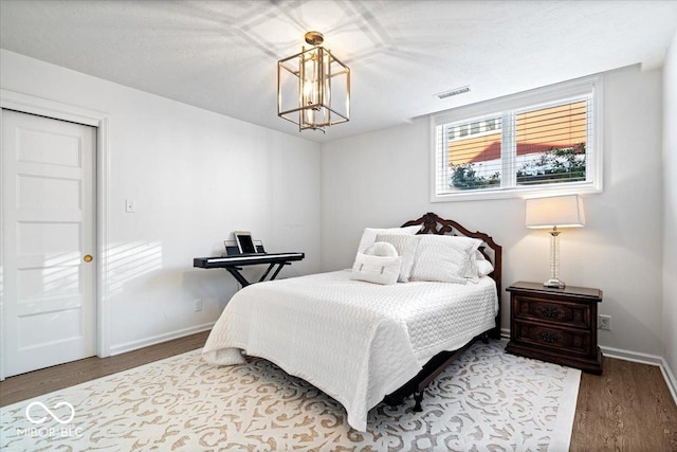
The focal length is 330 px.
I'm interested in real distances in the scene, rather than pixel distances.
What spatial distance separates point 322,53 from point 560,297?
8.43 feet

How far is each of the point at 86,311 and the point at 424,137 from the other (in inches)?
151

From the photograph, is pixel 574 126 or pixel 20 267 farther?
pixel 574 126

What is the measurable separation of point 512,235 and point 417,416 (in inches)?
84.6

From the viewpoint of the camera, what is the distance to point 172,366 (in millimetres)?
2621

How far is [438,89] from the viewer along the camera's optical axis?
3117mm

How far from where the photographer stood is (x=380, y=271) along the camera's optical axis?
2730 mm

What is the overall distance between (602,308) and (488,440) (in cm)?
196

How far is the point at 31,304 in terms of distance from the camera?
256 centimetres

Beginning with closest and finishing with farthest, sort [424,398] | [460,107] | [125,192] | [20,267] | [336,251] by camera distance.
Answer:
1. [424,398]
2. [20,267]
3. [125,192]
4. [460,107]
5. [336,251]

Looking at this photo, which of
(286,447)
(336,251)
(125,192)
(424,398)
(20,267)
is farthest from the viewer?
(336,251)

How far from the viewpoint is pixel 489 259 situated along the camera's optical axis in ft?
11.1

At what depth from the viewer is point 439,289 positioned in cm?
251

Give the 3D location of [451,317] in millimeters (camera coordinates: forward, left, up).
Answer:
(2287, -781, -631)

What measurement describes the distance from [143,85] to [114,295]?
75.6 inches

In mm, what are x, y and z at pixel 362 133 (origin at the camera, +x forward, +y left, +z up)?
(4508, -325, 1257)

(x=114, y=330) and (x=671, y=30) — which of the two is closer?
(x=671, y=30)

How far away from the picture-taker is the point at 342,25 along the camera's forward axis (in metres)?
2.10

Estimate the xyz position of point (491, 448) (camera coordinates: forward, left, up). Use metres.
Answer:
(1.62, -0.75, -1.09)

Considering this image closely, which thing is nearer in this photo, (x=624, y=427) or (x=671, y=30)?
(x=624, y=427)

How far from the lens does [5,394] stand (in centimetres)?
220

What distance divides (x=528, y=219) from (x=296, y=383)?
7.72 feet

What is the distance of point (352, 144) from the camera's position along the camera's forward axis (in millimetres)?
4629
